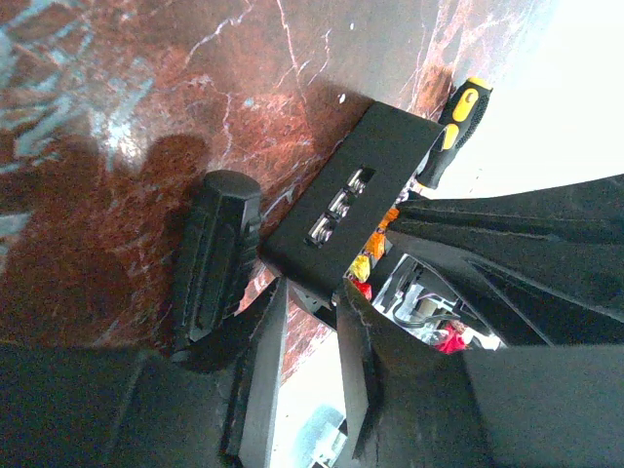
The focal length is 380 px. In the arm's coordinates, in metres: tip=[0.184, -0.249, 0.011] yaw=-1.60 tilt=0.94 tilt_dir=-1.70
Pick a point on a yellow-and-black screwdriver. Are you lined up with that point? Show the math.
Yellow-and-black screwdriver: at (464, 109)
Where the gripper would land, going straight down: (268, 261)
Offset right in the image: about 0.182 m
Offset up in the image: about -0.029 m (as if seen from straight overhead; perspective puts the point's pixel above the landing spot)
Image right, in the arm's axes = (cos(yaw), sin(yaw)) = (cos(-1.60), sin(-1.60)) = (-0.029, -1.000)
Image up, in the arm's axes = (-sin(yaw), cos(yaw)) = (1.000, -0.029)
Move = offset right * image right + offset up * image up = 0.182 * (-0.029, -1.000) + (-0.029) * (1.000, -0.029) = (-0.034, -0.181) m
Target = tip + move = (0.184, -0.249) + (-0.034, -0.181) = (0.150, -0.430) m
Distance to move = sqrt((-0.034)^2 + (-0.181)^2) = 0.184 m
Lined up (within 0.02 m)? 0.184 >= 0.02, so no
